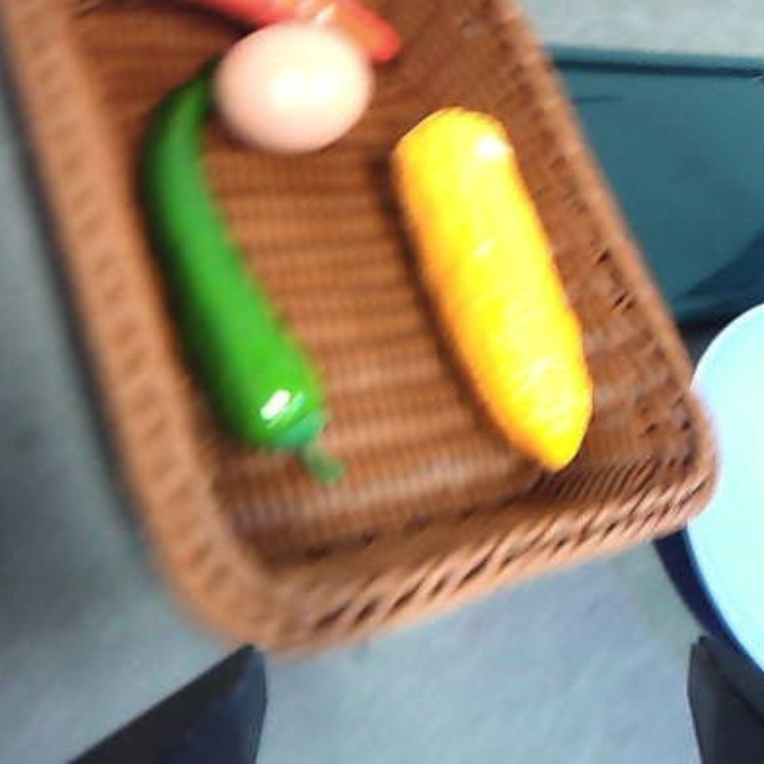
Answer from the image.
1. To decrease the gap between the green pepper at (223, 299) and the corn by moving only the green pepper at (223, 299), do I sweep it right or left in the image?
Right.
2. Which direction should the corn be nudged, right or left, to bring it sideways toward the green pepper at (223, 299) in the picture?
Left.
